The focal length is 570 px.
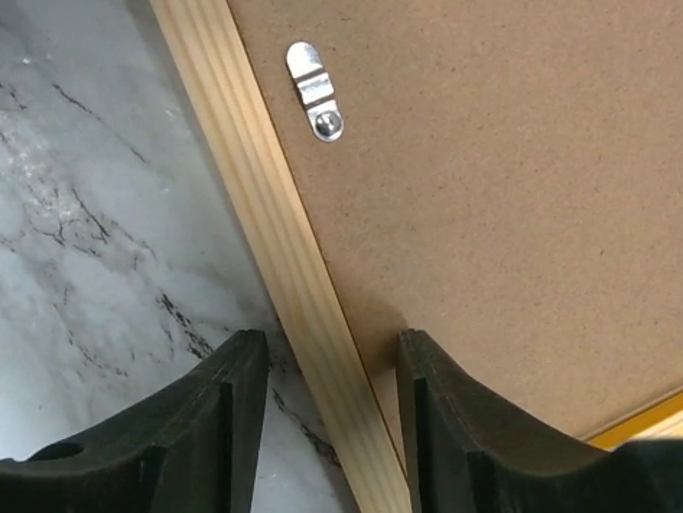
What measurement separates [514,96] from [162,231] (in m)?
0.097

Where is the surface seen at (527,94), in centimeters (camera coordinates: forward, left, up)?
(14.9, -4.9, 4.3)

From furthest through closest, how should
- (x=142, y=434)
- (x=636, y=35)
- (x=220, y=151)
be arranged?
(x=636, y=35), (x=220, y=151), (x=142, y=434)

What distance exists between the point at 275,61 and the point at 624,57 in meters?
0.095

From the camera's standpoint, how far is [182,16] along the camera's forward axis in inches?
4.81

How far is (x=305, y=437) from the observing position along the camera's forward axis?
163 mm

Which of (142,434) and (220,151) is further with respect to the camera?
(220,151)

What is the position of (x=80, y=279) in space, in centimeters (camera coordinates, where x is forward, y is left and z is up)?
(14.1, 6.4, -0.6)

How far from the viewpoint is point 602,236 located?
161 millimetres

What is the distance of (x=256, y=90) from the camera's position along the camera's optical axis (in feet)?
0.418

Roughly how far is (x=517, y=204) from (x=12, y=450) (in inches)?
5.79

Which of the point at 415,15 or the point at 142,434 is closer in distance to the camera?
the point at 142,434

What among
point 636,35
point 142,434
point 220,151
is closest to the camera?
point 142,434

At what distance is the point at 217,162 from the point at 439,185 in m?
0.057

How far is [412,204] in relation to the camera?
14.7 cm

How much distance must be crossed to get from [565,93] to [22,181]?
0.138 metres

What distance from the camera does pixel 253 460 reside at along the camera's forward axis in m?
0.120

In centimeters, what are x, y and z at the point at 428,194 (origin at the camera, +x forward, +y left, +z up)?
(14.7, -2.3, 1.6)

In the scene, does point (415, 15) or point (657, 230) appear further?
point (657, 230)

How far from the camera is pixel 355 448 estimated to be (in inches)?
5.88

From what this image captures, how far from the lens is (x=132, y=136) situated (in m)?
0.137

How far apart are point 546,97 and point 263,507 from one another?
5.51 inches

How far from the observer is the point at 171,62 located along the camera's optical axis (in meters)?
0.136
